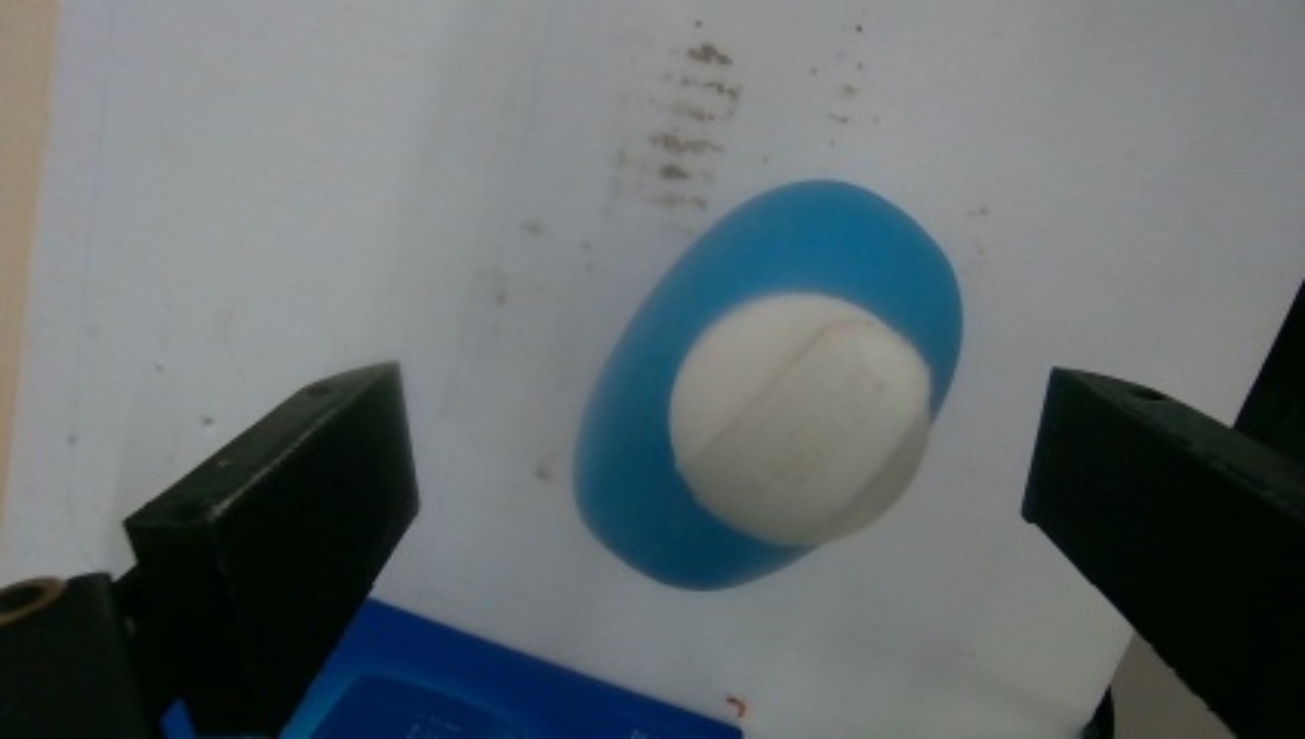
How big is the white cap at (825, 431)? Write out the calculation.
True size ≈ 3.1 cm
Edge pixels: (682, 360), (910, 474)
Size in the image = √((910 - 682)² + (474 - 360)²) = 255 px
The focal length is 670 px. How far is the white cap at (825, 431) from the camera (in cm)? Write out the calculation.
Distance from the camera = focal length × true size / size in the image = 670 × 3.1 / 255 = 8.1 cm
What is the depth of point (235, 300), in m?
0.287
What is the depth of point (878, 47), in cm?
24.8
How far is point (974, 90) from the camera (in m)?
0.248
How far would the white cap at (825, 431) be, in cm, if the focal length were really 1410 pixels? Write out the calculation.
Distance from the camera = focal length × true size / size in the image = 1410 × 3.1 / 255 = 17.1 cm
